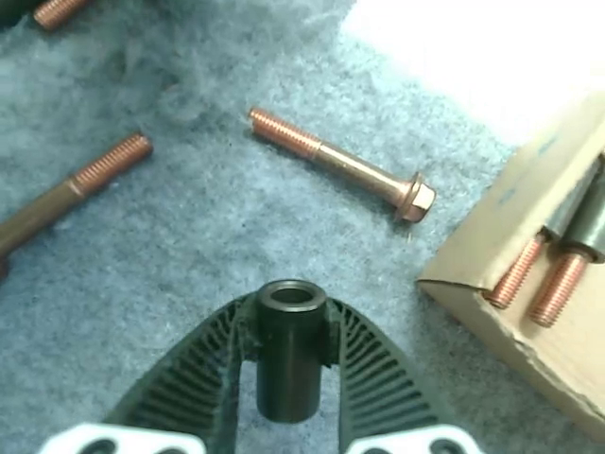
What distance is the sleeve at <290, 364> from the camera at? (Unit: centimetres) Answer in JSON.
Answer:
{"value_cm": 11.5}
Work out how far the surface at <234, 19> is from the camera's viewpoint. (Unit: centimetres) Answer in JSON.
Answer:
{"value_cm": 16.5}
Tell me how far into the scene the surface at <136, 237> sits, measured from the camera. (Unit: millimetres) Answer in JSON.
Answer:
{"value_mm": 154}
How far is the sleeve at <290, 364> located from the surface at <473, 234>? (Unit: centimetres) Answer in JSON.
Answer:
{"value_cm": 7.6}
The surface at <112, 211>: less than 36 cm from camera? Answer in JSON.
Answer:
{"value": true}
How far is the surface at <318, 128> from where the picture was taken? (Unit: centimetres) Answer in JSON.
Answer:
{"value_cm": 16.5}
